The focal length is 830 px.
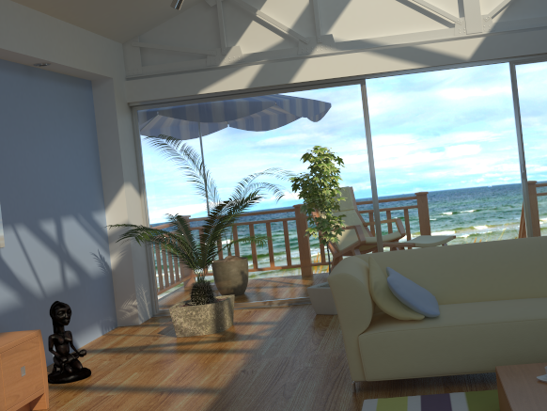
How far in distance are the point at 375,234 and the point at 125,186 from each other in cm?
228

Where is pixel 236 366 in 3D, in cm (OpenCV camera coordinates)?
(-24, 103, 543)

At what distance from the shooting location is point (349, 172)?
7537 millimetres

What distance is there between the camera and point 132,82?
7701mm

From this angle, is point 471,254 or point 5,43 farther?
point 5,43

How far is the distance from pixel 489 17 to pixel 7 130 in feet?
13.5

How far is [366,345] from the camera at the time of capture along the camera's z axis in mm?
4382

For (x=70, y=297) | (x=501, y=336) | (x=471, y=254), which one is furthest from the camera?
(x=70, y=297)

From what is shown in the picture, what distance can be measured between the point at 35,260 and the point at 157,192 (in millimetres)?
1936

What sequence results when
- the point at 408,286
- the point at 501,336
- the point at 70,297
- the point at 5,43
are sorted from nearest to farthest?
the point at 501,336, the point at 408,286, the point at 5,43, the point at 70,297

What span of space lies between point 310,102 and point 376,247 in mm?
1444

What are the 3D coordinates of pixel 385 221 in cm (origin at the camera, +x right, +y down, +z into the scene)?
(119, 17, 881)

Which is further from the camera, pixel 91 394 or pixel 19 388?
pixel 91 394

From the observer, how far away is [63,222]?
6.62 meters

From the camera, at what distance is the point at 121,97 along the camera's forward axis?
760 centimetres

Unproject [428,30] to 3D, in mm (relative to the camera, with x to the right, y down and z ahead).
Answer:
(1378, -1558, 7323)

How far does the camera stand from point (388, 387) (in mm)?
4510

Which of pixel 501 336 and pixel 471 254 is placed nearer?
pixel 501 336

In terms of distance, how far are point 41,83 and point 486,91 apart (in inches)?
352

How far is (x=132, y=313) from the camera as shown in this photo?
24.6ft

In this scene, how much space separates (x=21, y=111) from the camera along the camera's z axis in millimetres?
6081

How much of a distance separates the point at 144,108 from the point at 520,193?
783 cm

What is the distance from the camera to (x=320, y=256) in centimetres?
762
